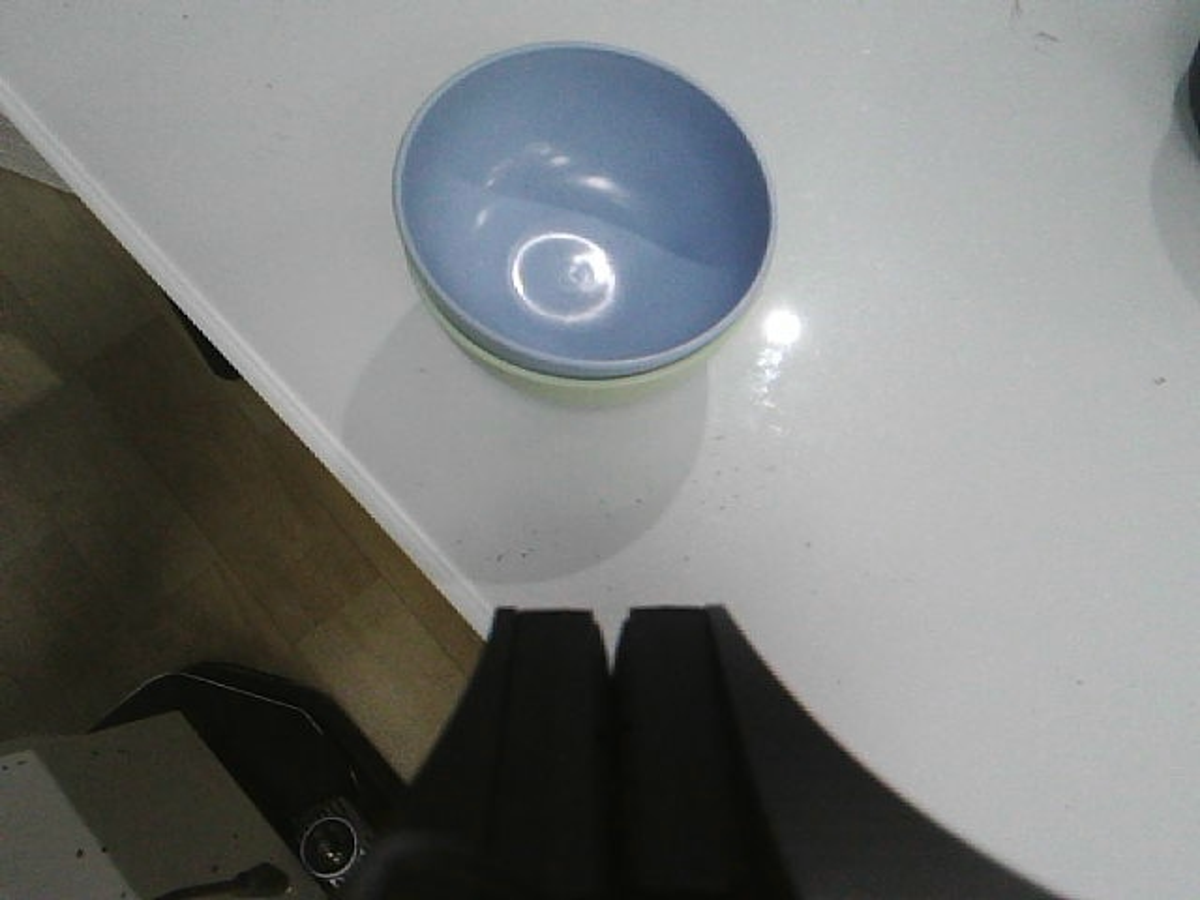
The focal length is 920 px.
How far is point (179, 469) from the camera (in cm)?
116.4
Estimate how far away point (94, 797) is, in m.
0.66
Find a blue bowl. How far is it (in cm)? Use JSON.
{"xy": [585, 197], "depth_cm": 38.1}
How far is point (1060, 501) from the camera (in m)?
0.36
